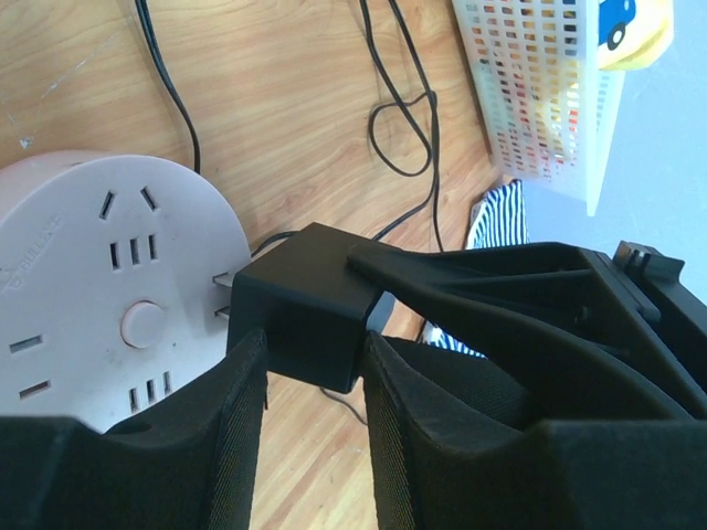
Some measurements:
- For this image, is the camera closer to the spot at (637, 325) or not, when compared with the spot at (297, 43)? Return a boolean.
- true
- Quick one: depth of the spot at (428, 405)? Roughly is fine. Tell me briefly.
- Roughly 8 cm.
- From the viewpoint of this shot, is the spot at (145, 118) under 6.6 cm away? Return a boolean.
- false
